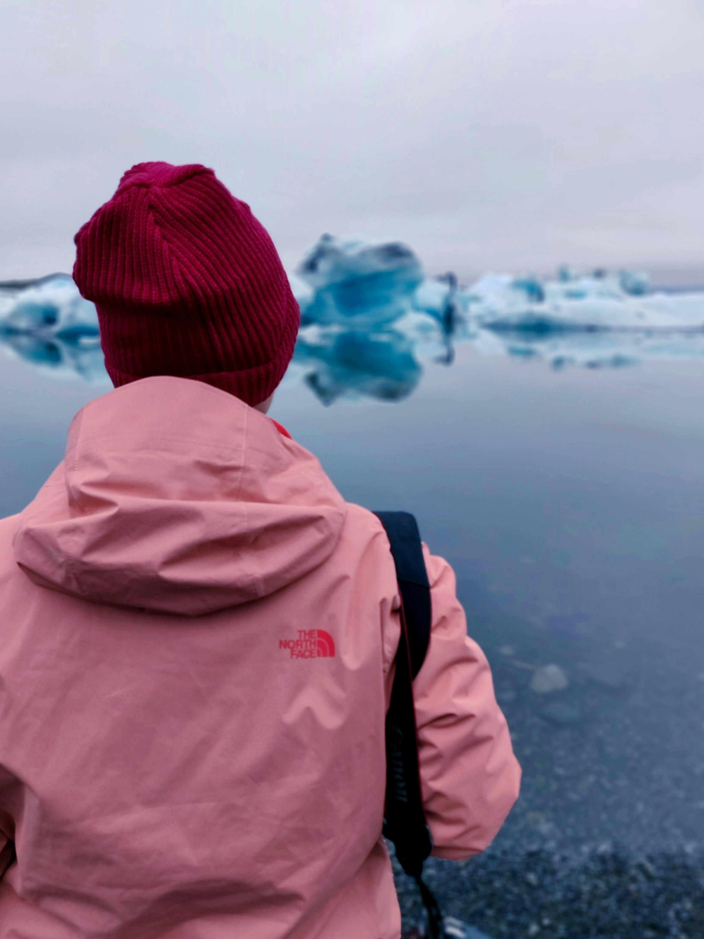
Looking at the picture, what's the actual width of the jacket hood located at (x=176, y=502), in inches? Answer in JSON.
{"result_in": 12.7}
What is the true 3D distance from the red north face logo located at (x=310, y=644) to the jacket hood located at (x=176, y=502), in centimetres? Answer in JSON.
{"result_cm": 22.1}
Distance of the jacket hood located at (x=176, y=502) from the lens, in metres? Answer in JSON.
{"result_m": 0.806}
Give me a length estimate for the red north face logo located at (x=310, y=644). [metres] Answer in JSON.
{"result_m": 0.060}
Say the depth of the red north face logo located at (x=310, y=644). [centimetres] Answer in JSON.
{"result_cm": 89.6}
